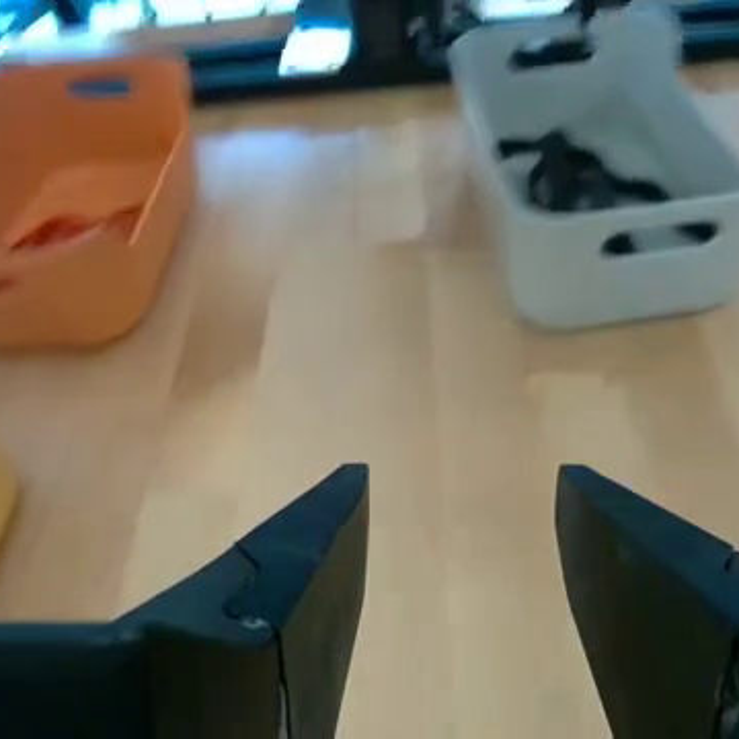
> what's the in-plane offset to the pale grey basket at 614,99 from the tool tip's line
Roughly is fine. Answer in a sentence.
It needs 13 cm right and 8 cm up.
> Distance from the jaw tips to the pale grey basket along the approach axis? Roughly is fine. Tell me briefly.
39 cm in the pointing direction.
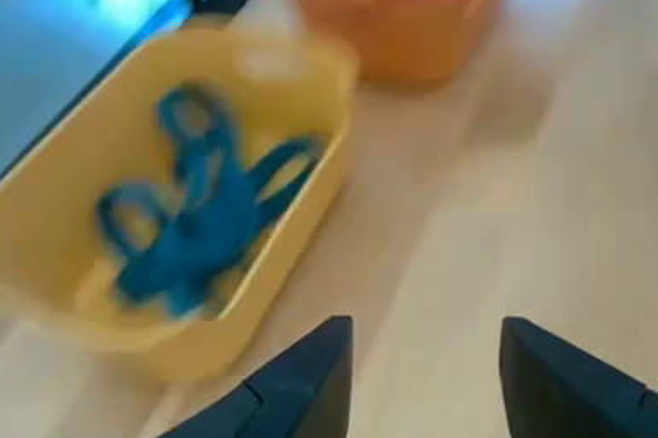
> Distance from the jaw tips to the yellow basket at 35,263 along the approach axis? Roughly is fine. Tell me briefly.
18 cm in the pointing direction.
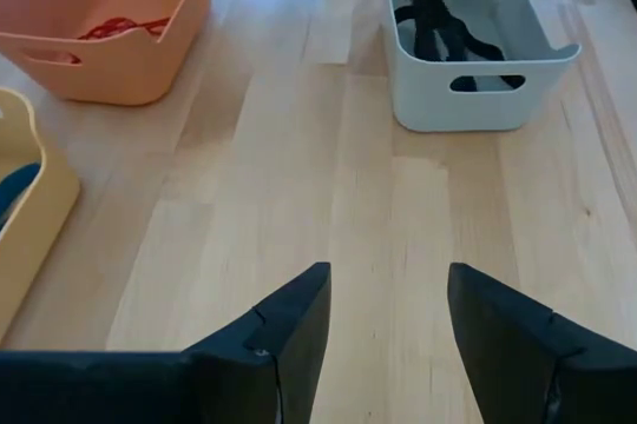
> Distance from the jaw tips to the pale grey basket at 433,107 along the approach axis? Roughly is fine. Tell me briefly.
23 cm in the pointing direction.
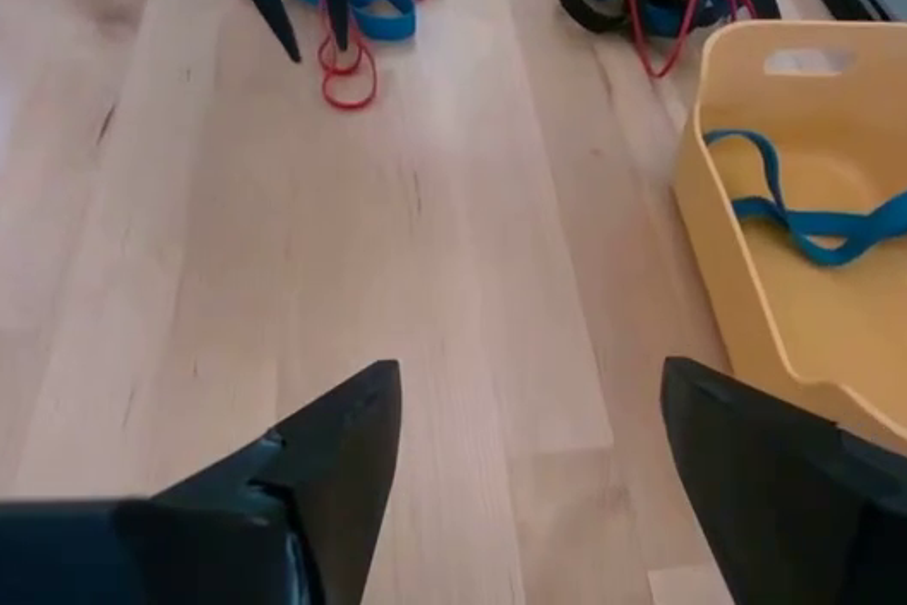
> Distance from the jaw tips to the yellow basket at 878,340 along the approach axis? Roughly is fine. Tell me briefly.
15 cm in the pointing direction.
